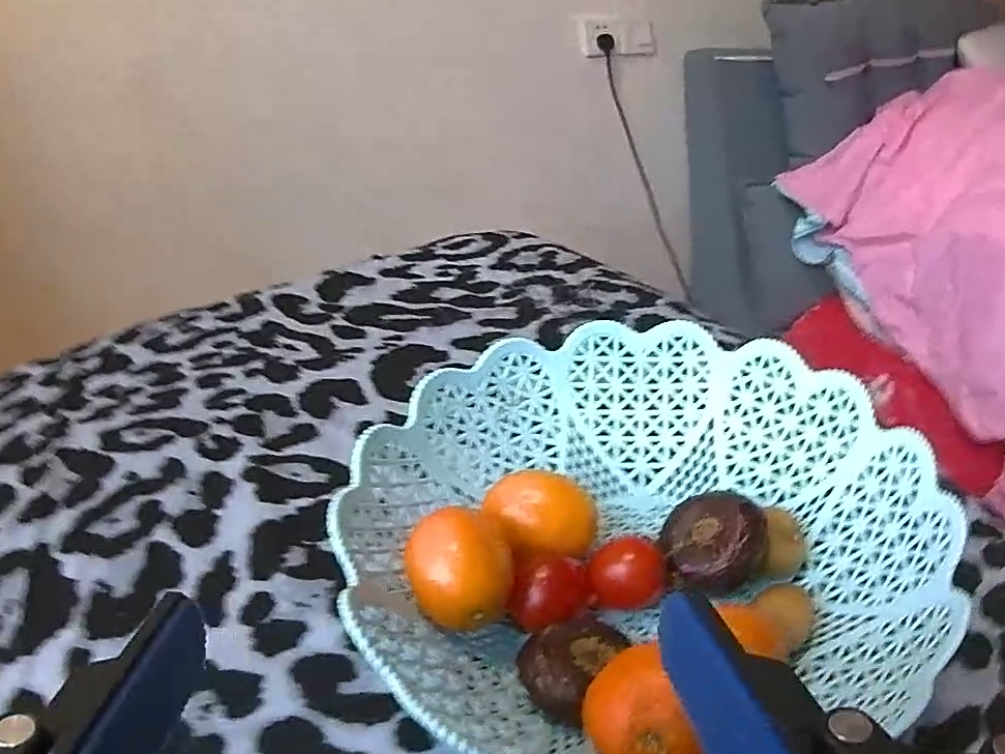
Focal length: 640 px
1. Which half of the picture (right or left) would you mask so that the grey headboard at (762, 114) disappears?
right
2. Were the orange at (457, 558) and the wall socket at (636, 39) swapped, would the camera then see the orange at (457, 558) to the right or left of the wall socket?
right
